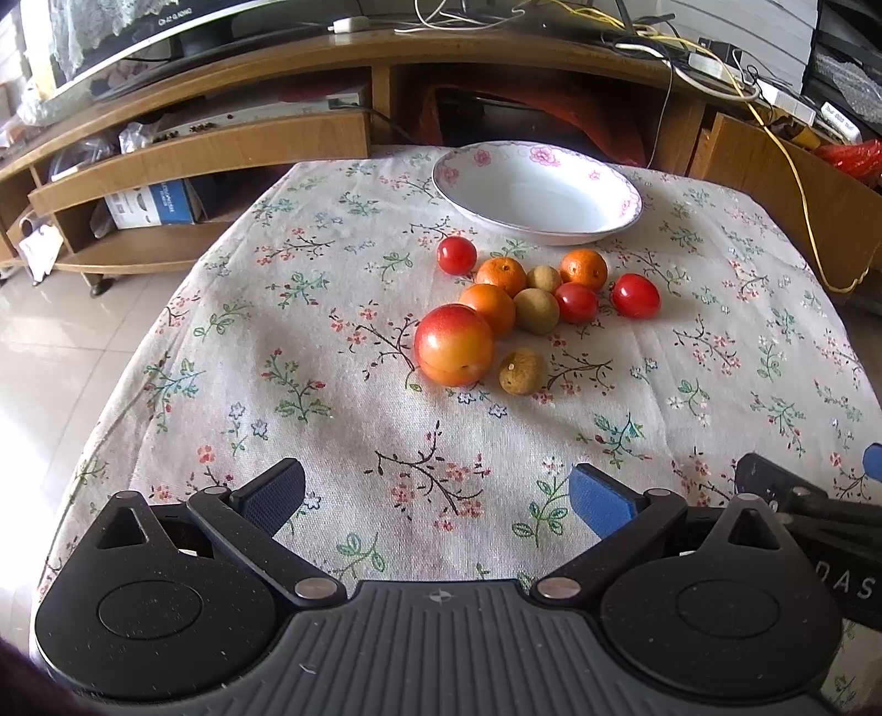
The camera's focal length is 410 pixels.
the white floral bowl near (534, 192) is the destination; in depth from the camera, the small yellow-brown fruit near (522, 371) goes farther
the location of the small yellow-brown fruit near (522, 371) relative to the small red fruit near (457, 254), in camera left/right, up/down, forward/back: 3.1 centimeters right, 7.9 centimeters down and 6.0 centimeters back
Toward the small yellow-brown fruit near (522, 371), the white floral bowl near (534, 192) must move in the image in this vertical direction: down.
